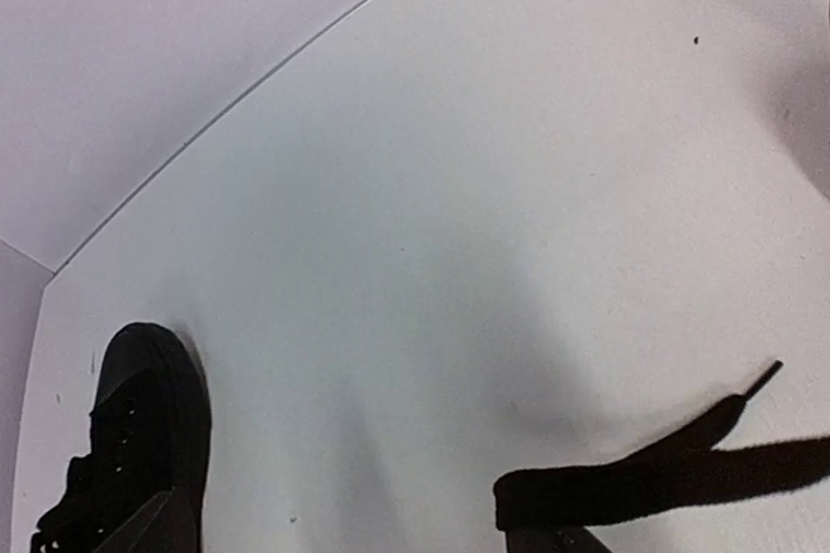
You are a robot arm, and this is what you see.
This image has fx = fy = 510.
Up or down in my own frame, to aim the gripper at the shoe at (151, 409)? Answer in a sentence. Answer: To aim directly at the shoe at (151, 409), the end effector must shift, in its own frame, down.
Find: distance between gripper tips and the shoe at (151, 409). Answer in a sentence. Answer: The Euclidean distance from the gripper fingertips to the shoe at (151, 409) is 7 in.
